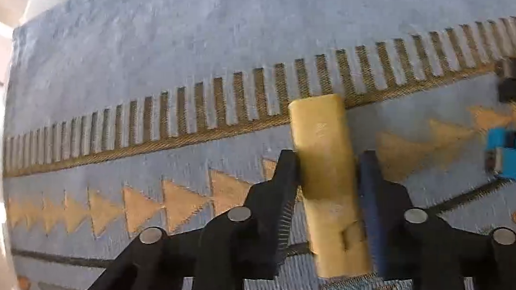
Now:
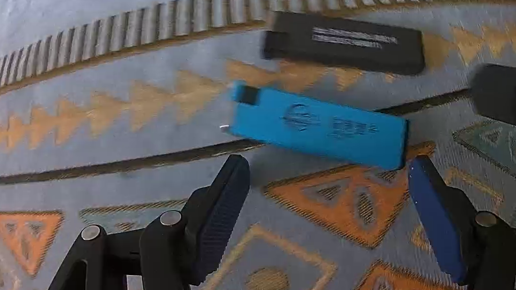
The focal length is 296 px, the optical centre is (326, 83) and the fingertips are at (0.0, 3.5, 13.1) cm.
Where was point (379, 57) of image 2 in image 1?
out of view
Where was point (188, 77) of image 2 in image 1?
[440, 126]
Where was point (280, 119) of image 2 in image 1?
out of view
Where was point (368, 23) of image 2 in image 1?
out of view
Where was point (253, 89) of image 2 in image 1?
[513, 133]
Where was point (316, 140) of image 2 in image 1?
out of view
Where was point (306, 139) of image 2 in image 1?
out of view
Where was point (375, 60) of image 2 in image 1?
out of view
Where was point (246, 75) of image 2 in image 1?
[489, 119]
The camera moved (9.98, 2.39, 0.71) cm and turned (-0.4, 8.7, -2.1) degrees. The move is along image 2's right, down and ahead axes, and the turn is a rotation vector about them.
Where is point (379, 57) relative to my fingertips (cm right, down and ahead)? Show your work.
Same point in image 1: out of view, so can't triangulate
Estimated depth: about 14.1 cm
Right of the camera = (x - centre x) * depth / focal length = (379 - 326) * 14.1 / 296 = 2.5 cm
Down from the camera = (y - centre y) * depth / focal length = (57 - 83) * 14.1 / 296 = -1.2 cm
From the fingertips = (right, down, depth) - fingertips = (2.5, -1.2, 14.1) - (0.0, 3.5, 13.1) = (2.5, -4.7, 1.0) cm
Would closing now pinch that exact spot? no
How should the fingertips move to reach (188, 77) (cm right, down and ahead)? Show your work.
Same point in image 1: (440, 126)
Lens distortion: too large to triangulate
Estimated depth: about 13.3 cm
Right of the camera: about -6.7 cm
Down from the camera: about -0.3 cm
From the fingertips = (right, down, depth) - fingertips = (-6.7, -0.3, 13.3) - (0.0, 3.5, 13.1) = (-6.7, -3.8, 0.2) cm
Would closing now pinch that exact spot? no
